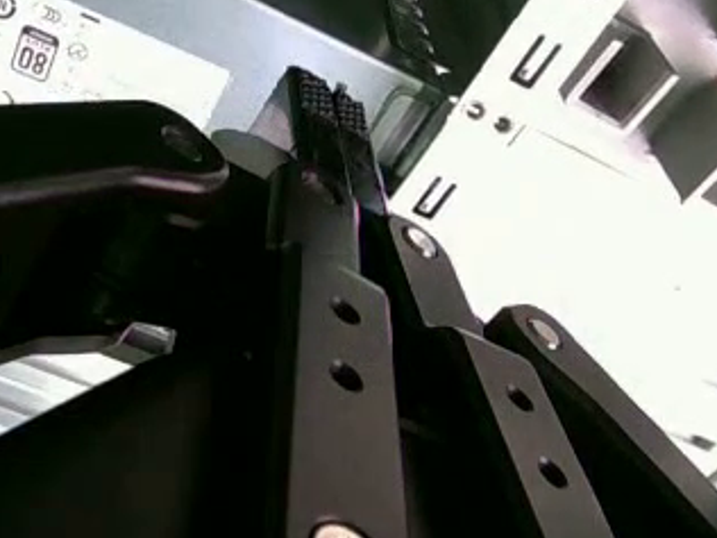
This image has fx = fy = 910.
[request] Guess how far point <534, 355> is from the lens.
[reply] approx. 128 mm
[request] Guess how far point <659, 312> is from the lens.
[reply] approx. 469 mm
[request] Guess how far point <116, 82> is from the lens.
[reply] approx. 204 mm
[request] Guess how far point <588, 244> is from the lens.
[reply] approx. 440 mm
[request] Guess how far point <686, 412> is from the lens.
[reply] approx. 514 mm
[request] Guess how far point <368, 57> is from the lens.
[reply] approx. 205 mm
